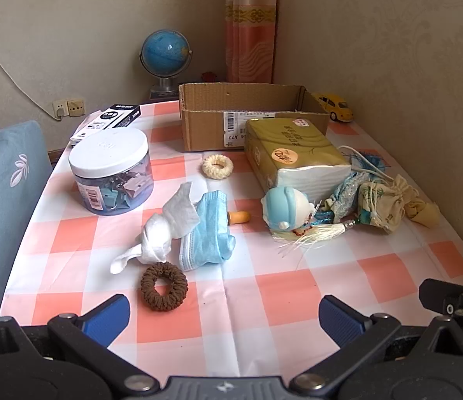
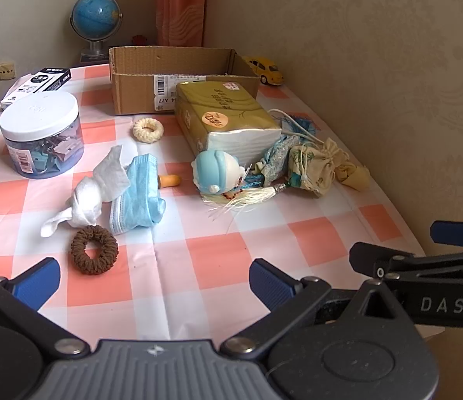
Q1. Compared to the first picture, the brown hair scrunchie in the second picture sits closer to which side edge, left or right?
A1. left

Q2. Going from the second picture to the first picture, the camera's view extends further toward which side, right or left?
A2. left

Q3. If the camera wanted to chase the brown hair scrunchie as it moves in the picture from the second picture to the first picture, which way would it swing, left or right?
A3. right

